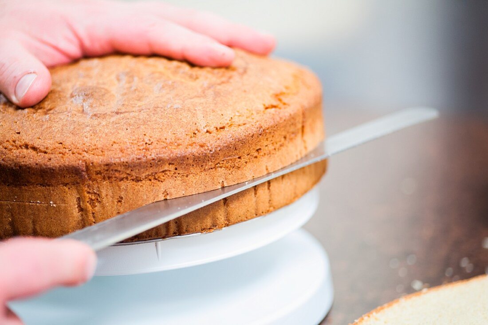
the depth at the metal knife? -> Close to 50.4 cm.
